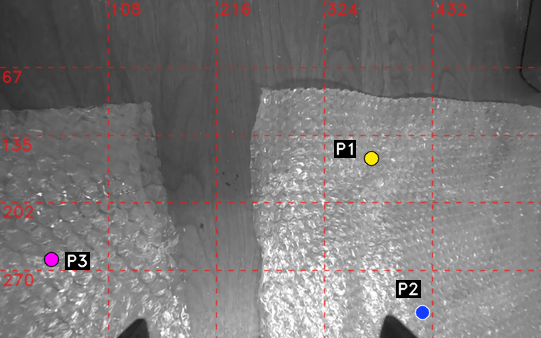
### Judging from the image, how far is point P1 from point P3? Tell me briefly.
Around 0.237 meters.

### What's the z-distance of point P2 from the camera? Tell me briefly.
Roughly 0.242 meters.

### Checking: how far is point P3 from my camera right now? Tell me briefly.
Point P3 sits about 0.142 meters away.

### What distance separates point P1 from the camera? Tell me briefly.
It's about 0.228 meters away.

